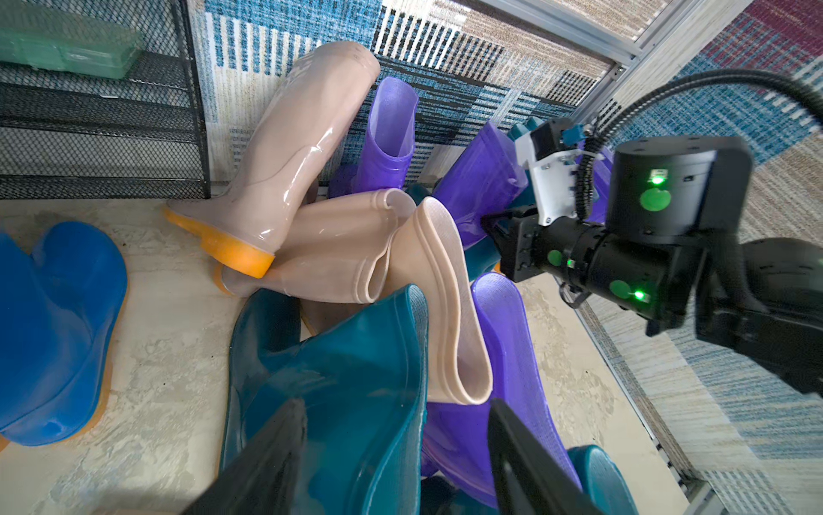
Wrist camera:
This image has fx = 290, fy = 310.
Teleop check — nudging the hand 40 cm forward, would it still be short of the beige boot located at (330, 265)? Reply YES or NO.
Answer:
NO.
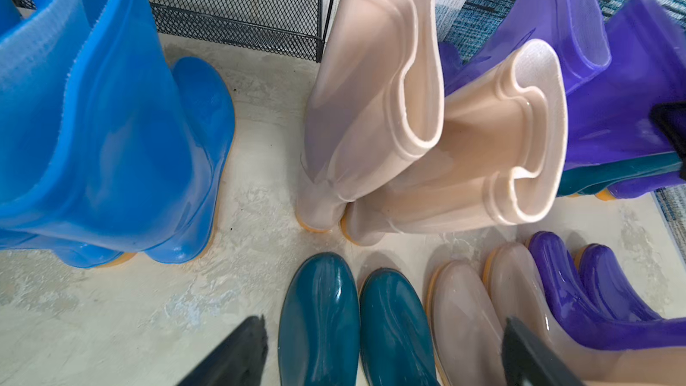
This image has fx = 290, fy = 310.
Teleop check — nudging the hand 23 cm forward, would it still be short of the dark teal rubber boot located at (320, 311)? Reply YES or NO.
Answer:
NO.
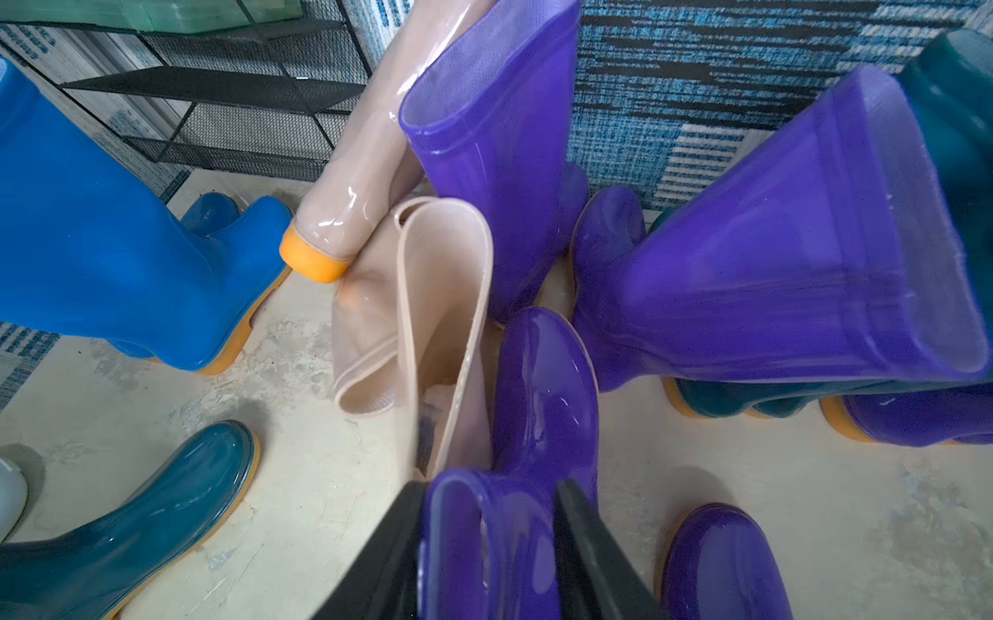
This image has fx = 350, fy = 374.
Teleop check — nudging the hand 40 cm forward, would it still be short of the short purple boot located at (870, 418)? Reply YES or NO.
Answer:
NO.
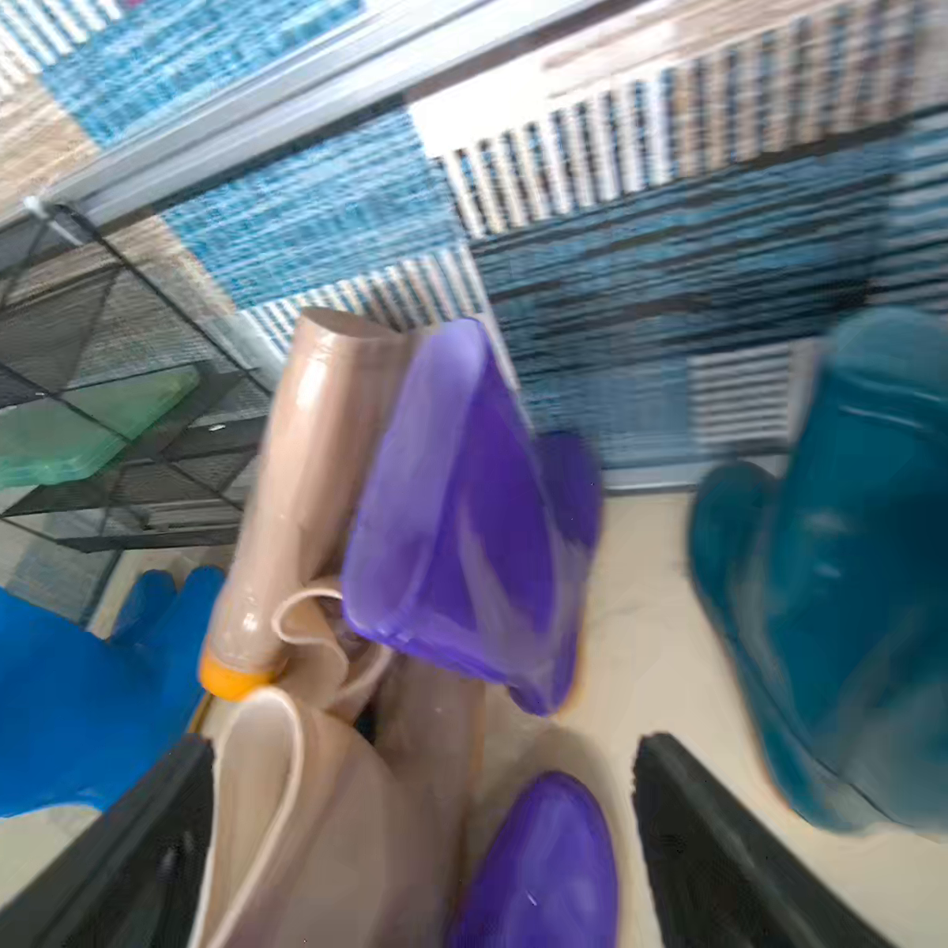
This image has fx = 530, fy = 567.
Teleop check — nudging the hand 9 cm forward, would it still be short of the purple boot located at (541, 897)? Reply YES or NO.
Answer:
YES.
